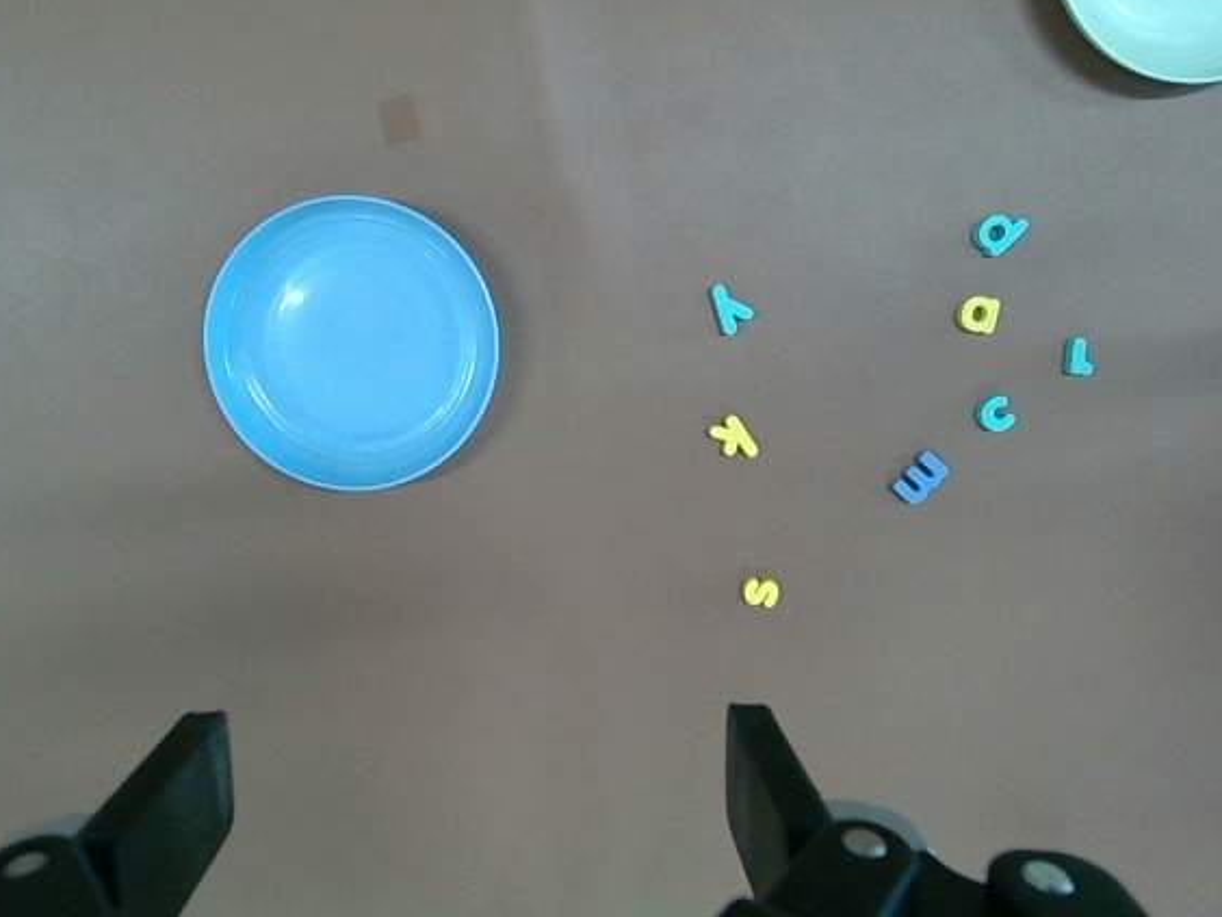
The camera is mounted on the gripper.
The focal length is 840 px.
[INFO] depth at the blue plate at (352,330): 57.8 centimeters
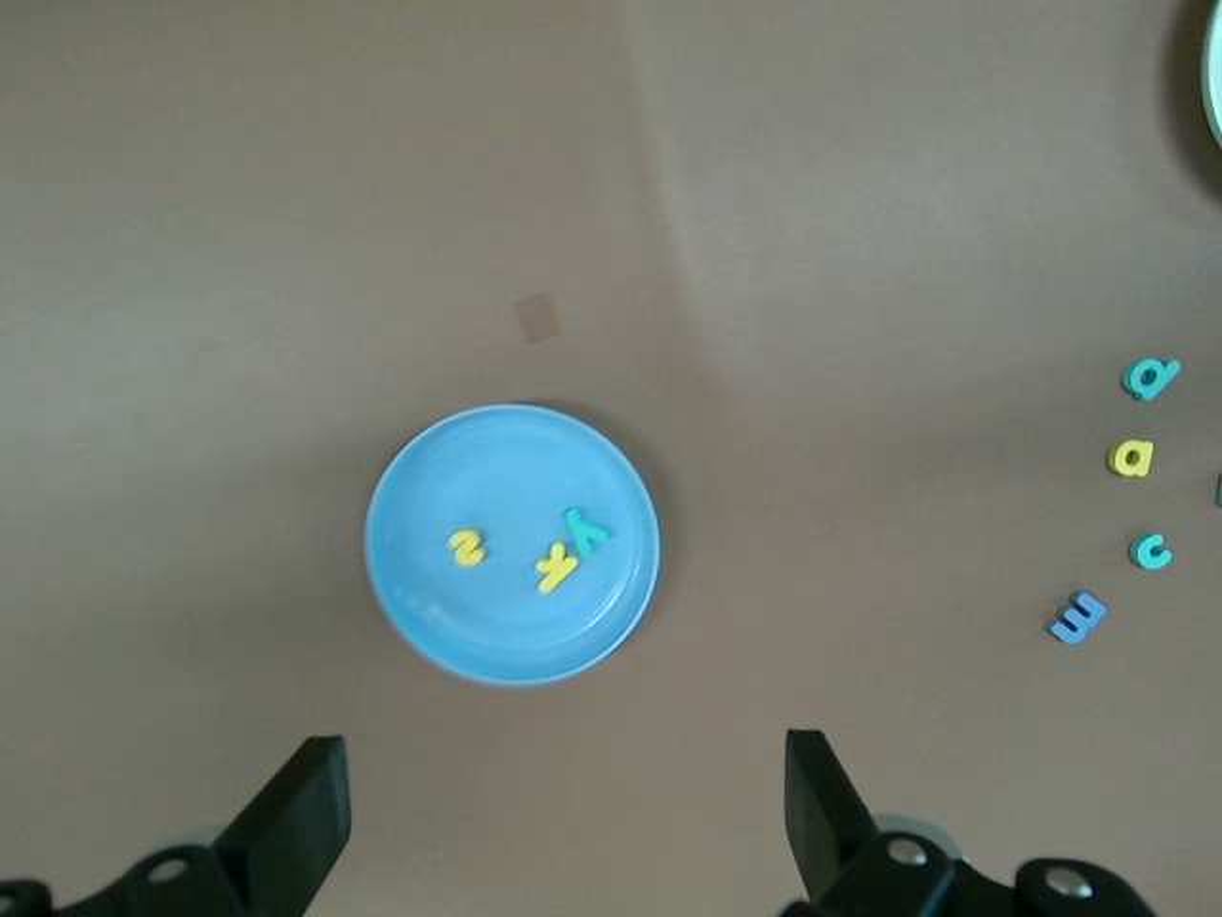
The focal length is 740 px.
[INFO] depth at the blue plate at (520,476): 50.9 centimeters
